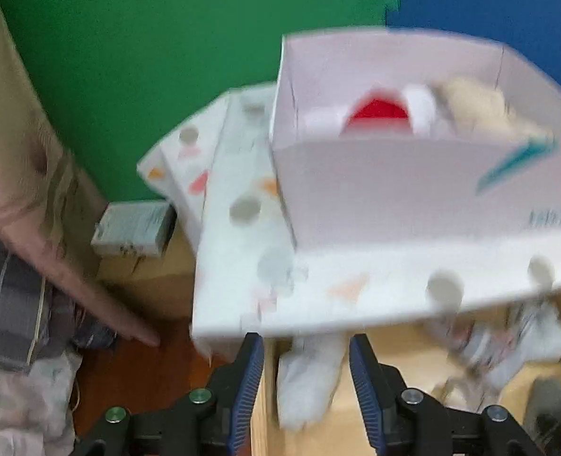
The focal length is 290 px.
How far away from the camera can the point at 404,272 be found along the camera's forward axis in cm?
21.5

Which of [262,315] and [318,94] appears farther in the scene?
[318,94]

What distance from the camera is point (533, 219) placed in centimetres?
18.9

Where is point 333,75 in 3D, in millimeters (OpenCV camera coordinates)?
(62, -196, 331)

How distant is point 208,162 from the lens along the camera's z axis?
0.427m

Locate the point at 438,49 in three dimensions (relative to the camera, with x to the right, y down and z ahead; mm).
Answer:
(190, -235, 278)

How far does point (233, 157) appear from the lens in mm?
334

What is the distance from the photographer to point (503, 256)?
202 mm

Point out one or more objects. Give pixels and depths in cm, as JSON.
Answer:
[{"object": "white open box", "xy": [428, 192], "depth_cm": 17.9}]

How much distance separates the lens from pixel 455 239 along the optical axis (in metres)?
0.221

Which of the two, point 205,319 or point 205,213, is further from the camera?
point 205,213

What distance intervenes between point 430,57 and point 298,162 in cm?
28.2

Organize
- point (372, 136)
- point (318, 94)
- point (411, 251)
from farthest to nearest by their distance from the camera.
point (318, 94)
point (411, 251)
point (372, 136)

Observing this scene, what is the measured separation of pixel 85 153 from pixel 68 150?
0.060 m

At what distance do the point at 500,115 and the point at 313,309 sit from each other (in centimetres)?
28.9

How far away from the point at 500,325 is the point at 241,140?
1.331 feet

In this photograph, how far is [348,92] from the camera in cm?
34.6

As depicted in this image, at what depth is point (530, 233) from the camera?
0.206 meters
